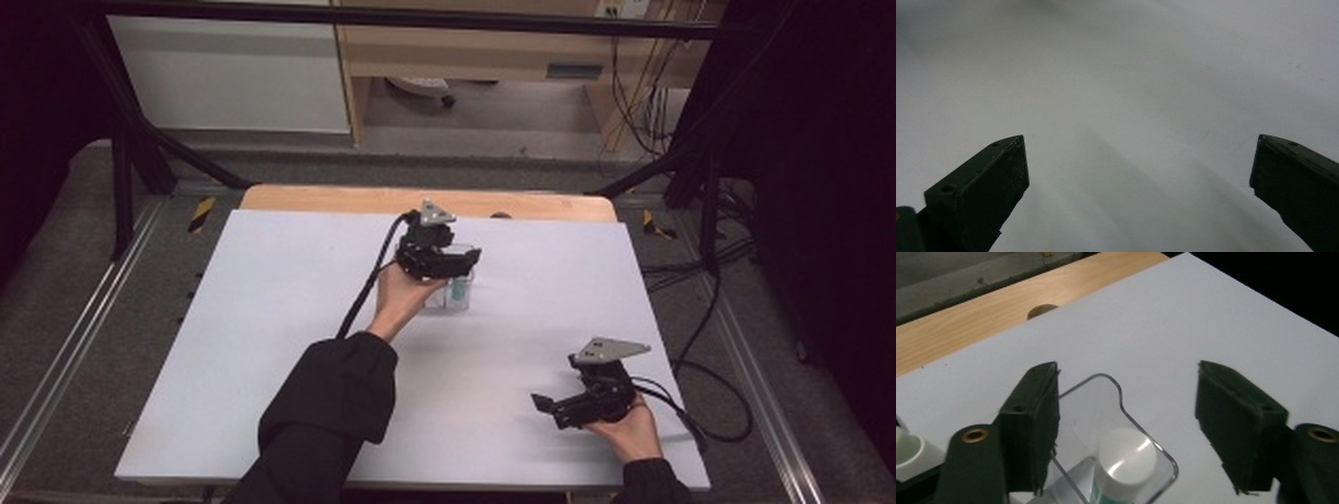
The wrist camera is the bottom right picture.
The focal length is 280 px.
the white-capped bottle at 1126,461 observed depth: 12.6 centimeters.
pixel 1104,389 observed depth: 14.7 centimeters.
pixel 986,411 observed depth: 23.4 centimeters.
pixel 1222,474 observed depth: 23.0 centimeters.
pixel 1059,261 observed depth: 149.4 centimeters.
pixel 1152,411 observed depth: 25.7 centimeters.
shallower of pixel 957,267 and pixel 1193,387: Pixel 1193,387.
